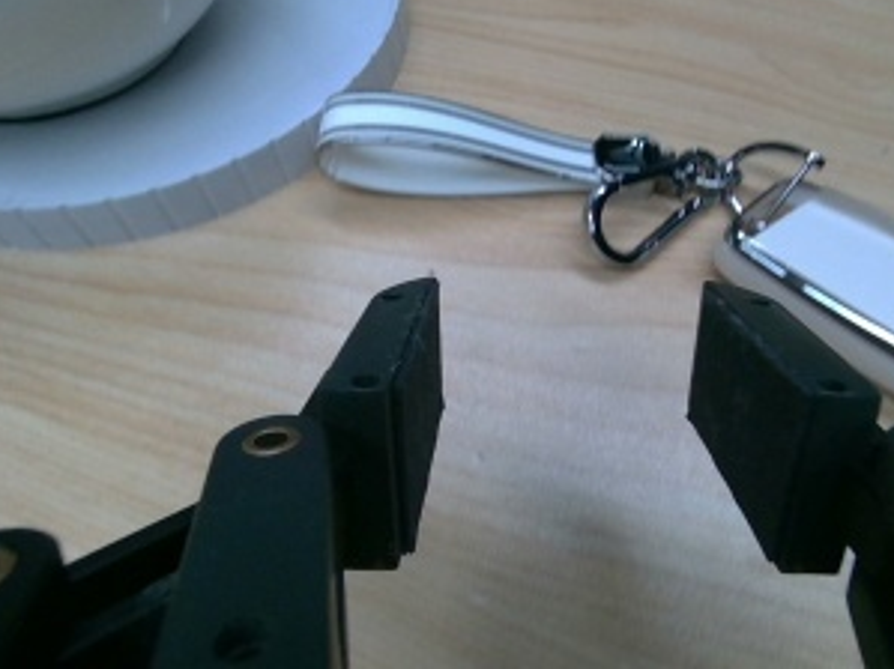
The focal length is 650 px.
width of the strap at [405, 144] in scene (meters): 0.02
